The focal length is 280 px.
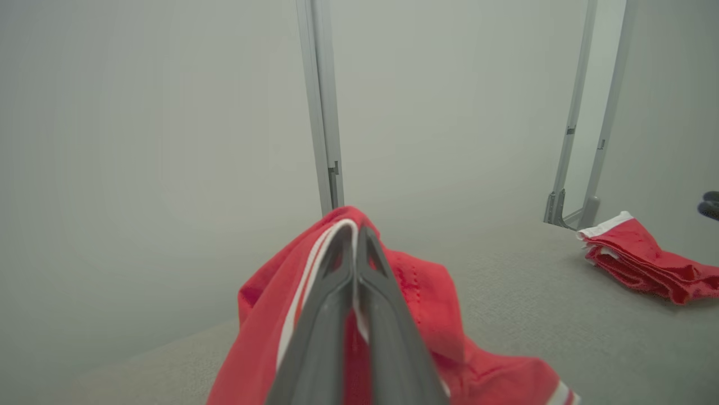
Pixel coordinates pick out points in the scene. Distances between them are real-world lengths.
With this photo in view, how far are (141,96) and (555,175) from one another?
1.367 metres

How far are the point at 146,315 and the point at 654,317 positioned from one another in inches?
34.23

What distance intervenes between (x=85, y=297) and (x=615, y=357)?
836 mm

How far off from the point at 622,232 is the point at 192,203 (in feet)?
2.446

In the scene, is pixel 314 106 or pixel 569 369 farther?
pixel 314 106

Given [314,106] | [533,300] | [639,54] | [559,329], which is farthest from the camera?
[639,54]

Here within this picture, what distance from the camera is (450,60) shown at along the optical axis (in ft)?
2.396

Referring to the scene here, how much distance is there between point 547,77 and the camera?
36.26 inches

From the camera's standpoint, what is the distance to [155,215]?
522mm

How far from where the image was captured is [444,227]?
3.028ft

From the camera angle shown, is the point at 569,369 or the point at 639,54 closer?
the point at 569,369

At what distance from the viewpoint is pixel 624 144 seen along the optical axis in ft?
3.002

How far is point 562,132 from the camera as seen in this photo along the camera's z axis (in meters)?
1.059

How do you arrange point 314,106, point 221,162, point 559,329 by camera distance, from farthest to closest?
point 314,106 → point 221,162 → point 559,329

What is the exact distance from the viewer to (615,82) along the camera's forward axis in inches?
35.38

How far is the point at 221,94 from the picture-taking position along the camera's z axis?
0.516 m

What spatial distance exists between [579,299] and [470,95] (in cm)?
62.8

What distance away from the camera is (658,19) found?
749 millimetres

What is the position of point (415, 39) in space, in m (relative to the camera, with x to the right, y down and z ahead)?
(0.137, -0.436, 0.668)

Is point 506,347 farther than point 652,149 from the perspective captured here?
No

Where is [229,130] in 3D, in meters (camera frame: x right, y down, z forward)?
(-0.259, -0.170, 0.542)

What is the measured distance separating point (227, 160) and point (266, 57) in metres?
0.218

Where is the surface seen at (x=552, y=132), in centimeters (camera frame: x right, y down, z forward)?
(73.0, -31.9, 102.9)
